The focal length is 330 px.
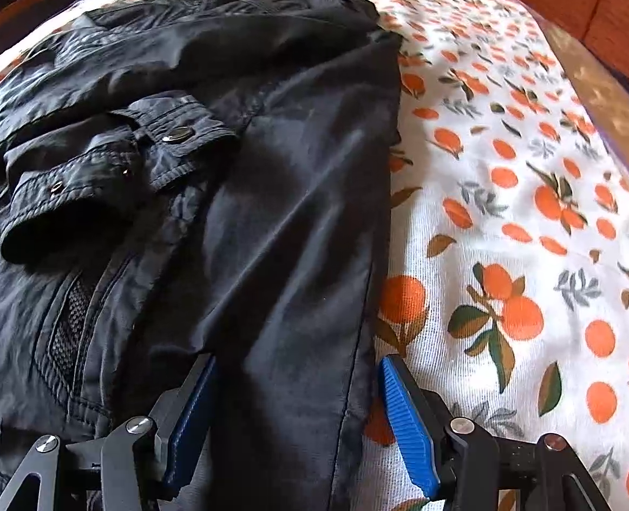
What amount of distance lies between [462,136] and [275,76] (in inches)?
5.84

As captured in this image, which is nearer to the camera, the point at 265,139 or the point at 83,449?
the point at 83,449

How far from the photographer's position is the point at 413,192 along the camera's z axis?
18.7cm

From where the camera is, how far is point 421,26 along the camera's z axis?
1.231ft

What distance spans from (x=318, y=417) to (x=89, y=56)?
1.098 ft

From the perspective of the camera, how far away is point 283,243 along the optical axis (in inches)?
5.59

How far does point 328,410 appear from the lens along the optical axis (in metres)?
0.108

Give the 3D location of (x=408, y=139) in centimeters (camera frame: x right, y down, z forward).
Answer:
(6.6, -8.2, 21.8)

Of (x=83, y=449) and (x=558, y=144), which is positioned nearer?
(x=83, y=449)

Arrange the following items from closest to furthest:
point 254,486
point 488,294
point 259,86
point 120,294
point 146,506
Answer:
point 146,506 < point 254,486 < point 120,294 < point 488,294 < point 259,86

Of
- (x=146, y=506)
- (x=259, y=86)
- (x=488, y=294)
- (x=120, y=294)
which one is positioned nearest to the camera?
(x=146, y=506)

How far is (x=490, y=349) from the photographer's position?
0.452ft

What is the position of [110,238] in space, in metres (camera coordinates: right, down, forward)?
(-0.093, -0.009, 0.132)

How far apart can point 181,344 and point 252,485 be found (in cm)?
5.9

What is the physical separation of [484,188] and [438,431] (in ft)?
0.571

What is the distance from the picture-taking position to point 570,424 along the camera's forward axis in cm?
11.6

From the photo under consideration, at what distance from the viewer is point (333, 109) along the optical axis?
19.6cm

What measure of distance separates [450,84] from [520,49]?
259 mm

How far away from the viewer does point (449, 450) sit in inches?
2.68

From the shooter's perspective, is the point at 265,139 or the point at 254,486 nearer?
the point at 254,486

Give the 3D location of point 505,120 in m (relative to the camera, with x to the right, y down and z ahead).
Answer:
(0.173, -0.124, 0.248)

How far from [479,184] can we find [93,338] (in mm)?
229

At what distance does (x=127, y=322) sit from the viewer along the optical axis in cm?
11.0
